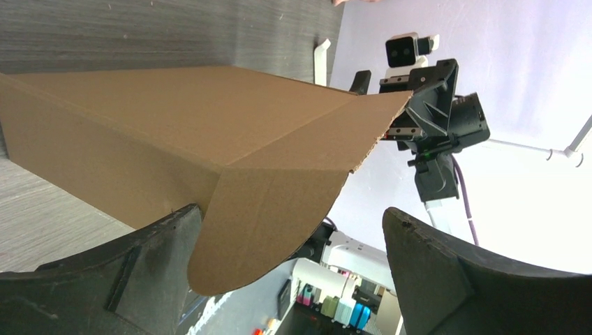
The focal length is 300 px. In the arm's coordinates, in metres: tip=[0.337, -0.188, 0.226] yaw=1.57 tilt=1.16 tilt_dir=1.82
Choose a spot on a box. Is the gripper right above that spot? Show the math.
Box: pixel (235, 139)
Going straight down, the gripper lands at: (31, 123)
Gap right in the image ~ 0.014 m
Gap up in the image ~ 0.020 m, ignoring height (the point only appears below the landing spot because of the viewpoint)
Image right, in the arm's axes = (cos(yaw), sin(yaw)) = (cos(1.57), sin(1.57)) = (0.001, 1.000)
Image up, in the arm's axes = (-sin(yaw), cos(yaw)) = (-1.000, 0.001)
Move = gap right * image right + gap up * image up = 0.014 * (0.001, 1.000) + 0.020 * (-1.000, 0.001) = (-0.020, 0.014) m
Target = tip + move = (0.337, -0.188) + (-0.020, 0.014) = (0.317, -0.174) m
Distance to move = sqrt((-0.020)**2 + 0.014**2) = 0.024 m
Lined up (within 0.02 m)? 0.024 >= 0.02, so no
